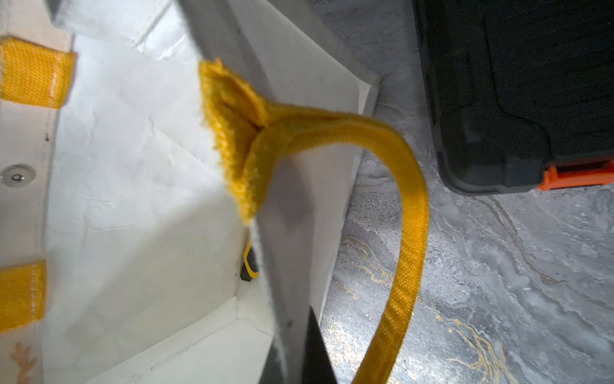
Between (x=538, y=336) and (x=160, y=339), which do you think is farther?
(x=160, y=339)

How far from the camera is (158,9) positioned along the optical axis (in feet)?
0.331

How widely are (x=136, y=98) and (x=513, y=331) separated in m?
0.368

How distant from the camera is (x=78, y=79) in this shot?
17.0cm

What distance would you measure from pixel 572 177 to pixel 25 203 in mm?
382

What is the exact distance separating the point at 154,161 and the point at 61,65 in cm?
9.4

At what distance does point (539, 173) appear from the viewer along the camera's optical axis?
0.155 metres

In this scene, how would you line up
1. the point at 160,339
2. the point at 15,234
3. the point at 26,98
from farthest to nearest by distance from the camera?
the point at 160,339
the point at 15,234
the point at 26,98

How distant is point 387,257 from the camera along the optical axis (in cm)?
26.7

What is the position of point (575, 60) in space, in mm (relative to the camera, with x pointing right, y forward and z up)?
(159, 145, 73)

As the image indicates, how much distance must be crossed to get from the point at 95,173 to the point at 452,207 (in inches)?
12.98

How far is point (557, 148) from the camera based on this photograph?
0.147 meters

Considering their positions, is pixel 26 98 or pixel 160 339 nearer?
pixel 26 98

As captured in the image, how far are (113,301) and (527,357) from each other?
37.9 centimetres

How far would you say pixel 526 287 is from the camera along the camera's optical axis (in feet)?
0.702

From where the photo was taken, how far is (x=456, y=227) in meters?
0.238

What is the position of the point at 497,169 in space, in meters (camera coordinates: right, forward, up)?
(0.126, 0.163, 0.014)

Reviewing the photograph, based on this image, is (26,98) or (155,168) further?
(155,168)

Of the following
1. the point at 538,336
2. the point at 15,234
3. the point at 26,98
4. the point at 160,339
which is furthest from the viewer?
the point at 160,339

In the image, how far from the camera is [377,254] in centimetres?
27.2

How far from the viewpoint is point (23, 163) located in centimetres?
17.2

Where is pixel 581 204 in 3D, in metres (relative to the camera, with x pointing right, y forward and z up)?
(0.219, 0.199, -0.009)

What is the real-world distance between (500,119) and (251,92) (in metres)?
0.174
